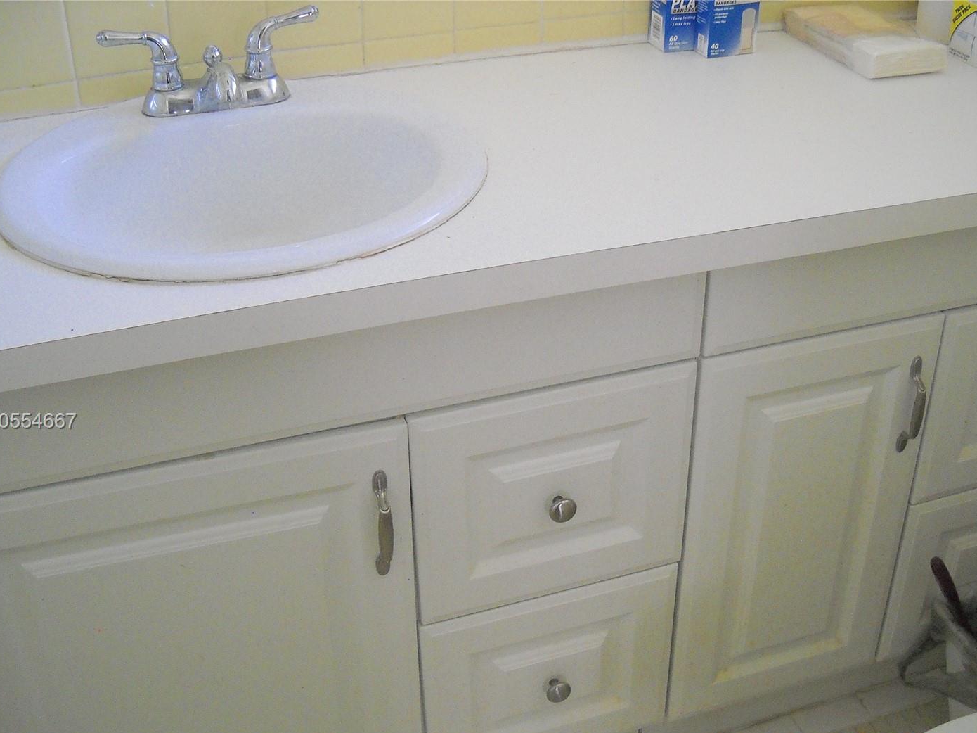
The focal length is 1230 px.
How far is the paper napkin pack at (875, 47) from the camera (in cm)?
154.6
